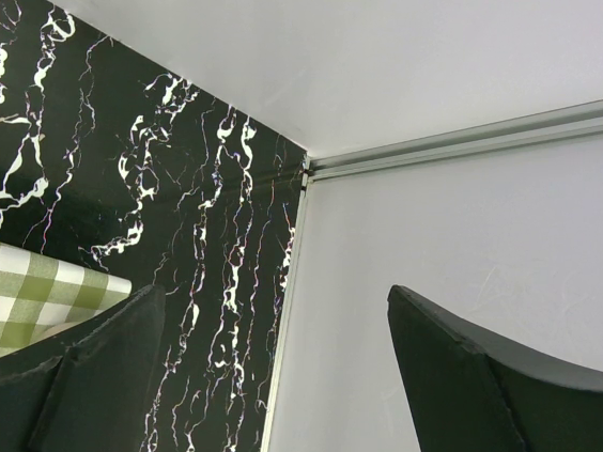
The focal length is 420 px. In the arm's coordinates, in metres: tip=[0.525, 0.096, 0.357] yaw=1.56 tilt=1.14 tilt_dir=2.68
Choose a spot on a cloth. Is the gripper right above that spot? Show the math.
Cloth: at (0, 294)
Spot straight below the gripper: (37, 283)
Gap right in the picture ~ -0.027 m
Gap up in the picture ~ -0.009 m
Picture right, in the arm's axes = (cos(yaw), sin(yaw)) = (cos(1.56), sin(1.56)) = (0.011, 1.000)
Picture up, in the arm's axes = (-sin(yaw), cos(yaw)) = (-1.000, 0.011)
Move = gap right * picture right + gap up * picture up = -0.027 * (0.011, 1.000) + (-0.009) * (-1.000, 0.011) = (0.009, -0.027) m
New position = tip + move = (0.525, 0.096) + (0.009, -0.027) = (0.534, 0.069) m
Distance to move = sqrt(0.009**2 + (-0.027)**2) = 0.028 m
Lined up (within 0.02 m)? 0.028 >= 0.02, so no
